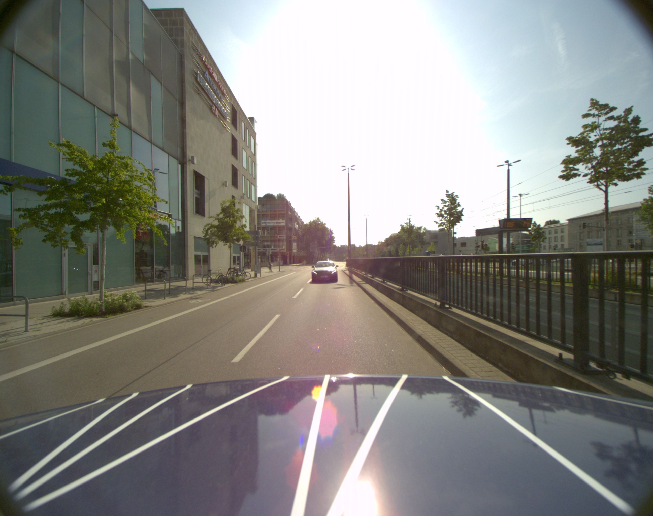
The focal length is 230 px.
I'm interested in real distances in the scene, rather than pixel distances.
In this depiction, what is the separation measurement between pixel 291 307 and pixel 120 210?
659 cm

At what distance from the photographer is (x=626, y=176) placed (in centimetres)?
716

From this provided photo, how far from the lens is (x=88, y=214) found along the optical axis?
24.1ft

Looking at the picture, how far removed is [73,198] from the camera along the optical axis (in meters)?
6.91

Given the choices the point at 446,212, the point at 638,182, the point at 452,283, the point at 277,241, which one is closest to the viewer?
the point at 452,283

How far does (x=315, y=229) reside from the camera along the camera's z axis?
77.3 metres

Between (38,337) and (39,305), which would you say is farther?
(39,305)

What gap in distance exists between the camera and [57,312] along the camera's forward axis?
275 inches

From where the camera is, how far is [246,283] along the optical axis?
710 inches

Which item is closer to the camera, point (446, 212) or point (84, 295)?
point (84, 295)

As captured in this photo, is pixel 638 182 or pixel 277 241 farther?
pixel 277 241

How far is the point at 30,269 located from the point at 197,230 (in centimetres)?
1083

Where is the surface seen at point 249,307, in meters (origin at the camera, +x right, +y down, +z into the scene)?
(-2.97, 1.75, 8.66)

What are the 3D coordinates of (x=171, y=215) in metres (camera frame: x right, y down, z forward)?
(-11.23, -3.24, 16.48)

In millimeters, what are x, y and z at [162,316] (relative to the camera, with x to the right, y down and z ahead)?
(-5546, 1868, 7680)

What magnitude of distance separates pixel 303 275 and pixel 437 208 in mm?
14641

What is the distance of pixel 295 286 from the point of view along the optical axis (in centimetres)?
1445

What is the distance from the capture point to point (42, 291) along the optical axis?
9.01 m

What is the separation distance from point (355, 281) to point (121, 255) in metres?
13.2

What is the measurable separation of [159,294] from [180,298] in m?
2.14

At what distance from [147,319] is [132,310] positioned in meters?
1.51

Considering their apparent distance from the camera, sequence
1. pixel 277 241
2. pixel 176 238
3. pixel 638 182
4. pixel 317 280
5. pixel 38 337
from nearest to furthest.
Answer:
pixel 38 337, pixel 638 182, pixel 317 280, pixel 176 238, pixel 277 241

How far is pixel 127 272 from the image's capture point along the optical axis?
42.0 feet
